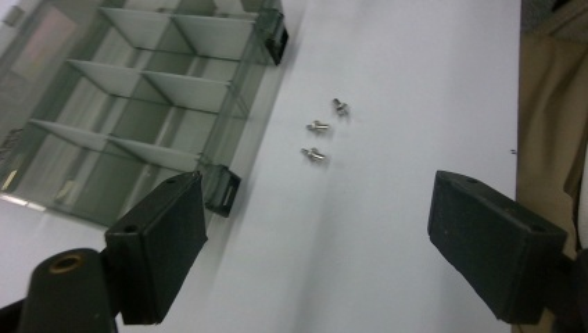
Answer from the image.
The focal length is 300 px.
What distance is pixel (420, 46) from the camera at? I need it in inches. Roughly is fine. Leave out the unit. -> 8
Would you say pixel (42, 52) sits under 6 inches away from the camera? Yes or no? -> no
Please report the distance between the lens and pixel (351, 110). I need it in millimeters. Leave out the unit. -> 206
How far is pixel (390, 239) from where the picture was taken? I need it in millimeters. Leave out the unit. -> 173
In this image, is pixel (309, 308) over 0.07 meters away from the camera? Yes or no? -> yes
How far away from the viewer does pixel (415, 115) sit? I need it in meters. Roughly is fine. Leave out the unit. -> 0.20
